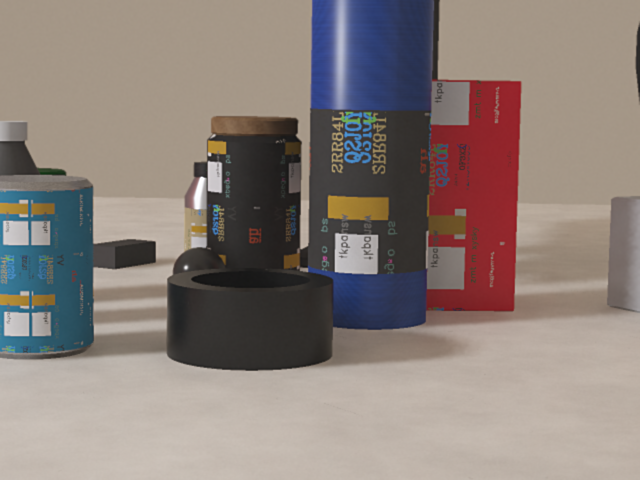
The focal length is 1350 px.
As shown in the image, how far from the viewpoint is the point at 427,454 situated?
2.075ft

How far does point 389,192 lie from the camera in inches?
37.25

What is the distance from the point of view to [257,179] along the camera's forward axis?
1.112m

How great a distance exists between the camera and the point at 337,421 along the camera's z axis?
69.2 cm

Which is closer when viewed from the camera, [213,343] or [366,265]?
[213,343]

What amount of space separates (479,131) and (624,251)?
0.151 metres

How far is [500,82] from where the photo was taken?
1.023 m

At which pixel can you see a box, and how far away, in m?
[473, 195], 1.032 m

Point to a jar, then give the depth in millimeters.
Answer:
(254,191), 1113 millimeters

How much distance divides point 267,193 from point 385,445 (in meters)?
0.494

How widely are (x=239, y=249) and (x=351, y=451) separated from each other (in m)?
0.500

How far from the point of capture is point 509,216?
1035 millimetres

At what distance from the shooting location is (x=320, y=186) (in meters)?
0.962

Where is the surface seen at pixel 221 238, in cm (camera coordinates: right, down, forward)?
(-8.2, -0.1, 112.6)

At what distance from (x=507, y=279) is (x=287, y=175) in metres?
0.209

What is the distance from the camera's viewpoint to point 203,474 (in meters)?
0.594

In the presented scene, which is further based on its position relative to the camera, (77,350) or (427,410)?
(77,350)

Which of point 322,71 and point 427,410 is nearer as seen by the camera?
point 427,410

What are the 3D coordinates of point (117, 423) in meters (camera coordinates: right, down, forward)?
(-0.102, 0.093, 0.681)
